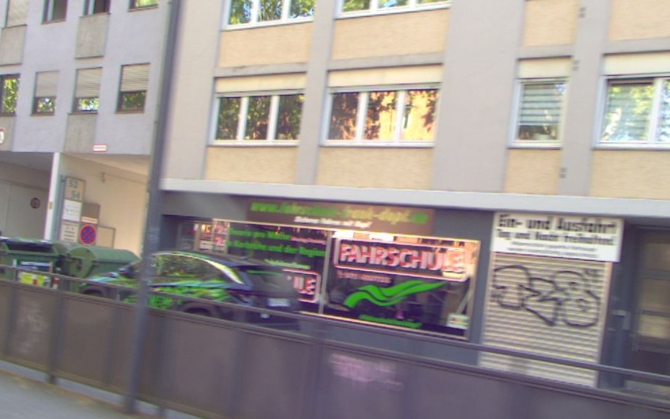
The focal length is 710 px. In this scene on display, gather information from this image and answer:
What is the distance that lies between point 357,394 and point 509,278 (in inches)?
373

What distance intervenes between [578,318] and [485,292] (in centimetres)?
186

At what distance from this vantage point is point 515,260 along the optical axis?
44.2 ft

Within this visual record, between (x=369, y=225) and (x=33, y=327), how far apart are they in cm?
946

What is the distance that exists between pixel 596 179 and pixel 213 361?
9.45m

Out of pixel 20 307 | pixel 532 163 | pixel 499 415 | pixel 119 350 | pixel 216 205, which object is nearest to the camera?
pixel 499 415

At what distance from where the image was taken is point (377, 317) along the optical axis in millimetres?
17543

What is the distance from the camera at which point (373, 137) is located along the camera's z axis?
1865cm

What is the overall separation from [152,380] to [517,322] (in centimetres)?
912

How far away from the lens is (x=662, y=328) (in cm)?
1279

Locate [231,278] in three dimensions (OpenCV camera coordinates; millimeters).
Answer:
(-1632, 1057, 11317)

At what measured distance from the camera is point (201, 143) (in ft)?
59.9

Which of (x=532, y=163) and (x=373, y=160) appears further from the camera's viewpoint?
(x=373, y=160)

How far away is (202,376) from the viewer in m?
5.30

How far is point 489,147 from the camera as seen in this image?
13903mm

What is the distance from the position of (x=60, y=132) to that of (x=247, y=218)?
7868 millimetres

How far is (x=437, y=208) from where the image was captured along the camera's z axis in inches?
569

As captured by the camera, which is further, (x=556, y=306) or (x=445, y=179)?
(x=445, y=179)

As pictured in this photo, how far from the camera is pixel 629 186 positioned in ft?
40.7

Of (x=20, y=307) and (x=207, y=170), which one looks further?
(x=207, y=170)

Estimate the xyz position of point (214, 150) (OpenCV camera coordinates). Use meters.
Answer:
(-2.98, -1.38, 18.16)

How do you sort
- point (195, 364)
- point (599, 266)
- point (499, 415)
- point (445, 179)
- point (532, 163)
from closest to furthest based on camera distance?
1. point (499, 415)
2. point (195, 364)
3. point (599, 266)
4. point (532, 163)
5. point (445, 179)

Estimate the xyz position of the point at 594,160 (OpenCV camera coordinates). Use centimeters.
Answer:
(469, -85, 1280)
